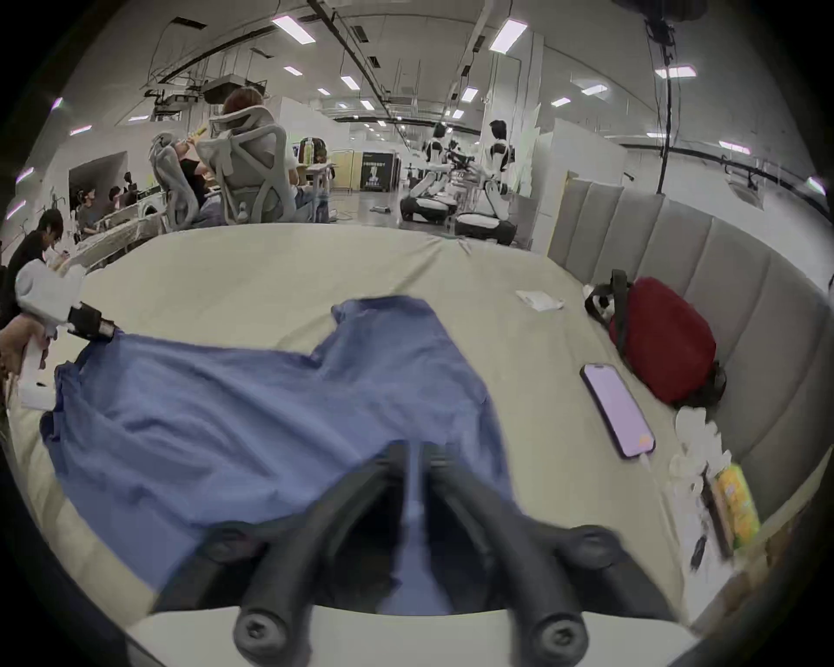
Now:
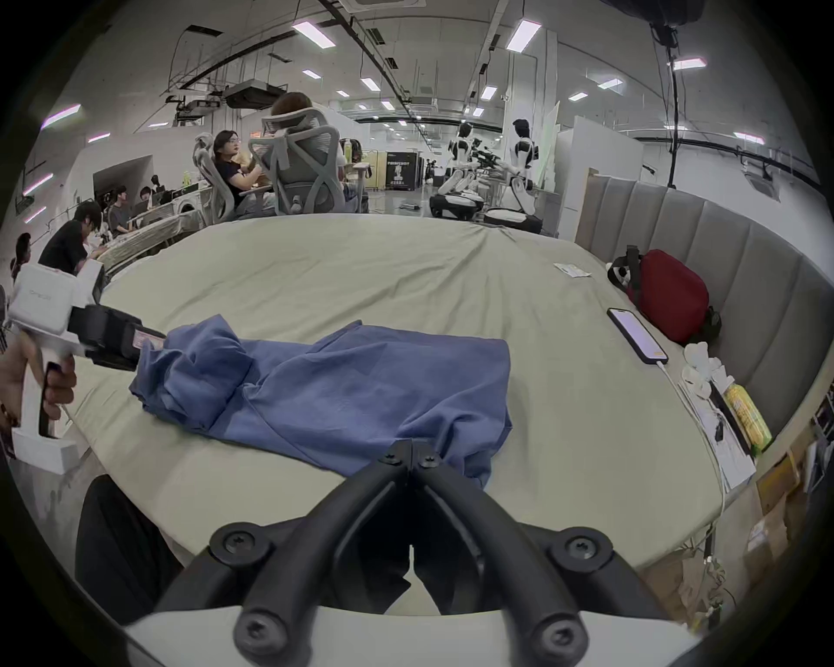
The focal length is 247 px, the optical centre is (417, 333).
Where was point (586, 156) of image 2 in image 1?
[565, 160]
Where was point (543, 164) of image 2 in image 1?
[519, 167]
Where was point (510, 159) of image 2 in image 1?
[484, 162]
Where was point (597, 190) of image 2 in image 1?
[576, 196]
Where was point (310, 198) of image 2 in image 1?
[257, 205]
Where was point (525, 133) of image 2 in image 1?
[502, 135]
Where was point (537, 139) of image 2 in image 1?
[515, 141]
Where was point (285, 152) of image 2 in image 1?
[229, 155]
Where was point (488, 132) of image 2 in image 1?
[468, 135]
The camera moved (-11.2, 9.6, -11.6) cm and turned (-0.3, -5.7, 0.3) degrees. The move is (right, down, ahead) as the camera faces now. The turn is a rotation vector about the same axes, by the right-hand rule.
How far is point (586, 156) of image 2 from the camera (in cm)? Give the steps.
Same point in image 1: (565, 160)
Lens distortion: too large to triangulate
Estimated depth ≈ 191.3 cm
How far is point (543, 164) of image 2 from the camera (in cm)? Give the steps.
Same point in image 1: (519, 167)
Lens distortion: too large to triangulate
Estimated depth ≈ 256.1 cm
